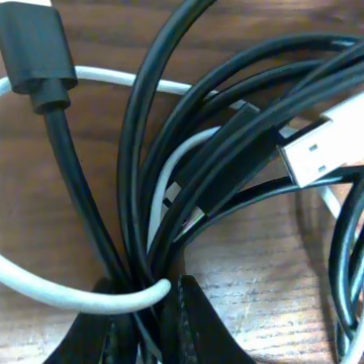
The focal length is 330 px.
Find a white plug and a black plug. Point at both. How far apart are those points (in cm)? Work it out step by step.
White plug: pixel (333, 142), depth ≈ 7.0 cm
Black plug: pixel (33, 46), depth ≈ 6.4 cm
Difference across the image ≈ 6.4 cm
Depth difference = 7.0 - 6.4 = 0.6 cm
Distance = sqrt(difference across the image^2 + depth difference^2) = sqrt(6.4^2 + 0.6^2) = 6.4 cm
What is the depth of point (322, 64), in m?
0.076
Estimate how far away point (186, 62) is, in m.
0.090
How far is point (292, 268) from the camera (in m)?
0.101
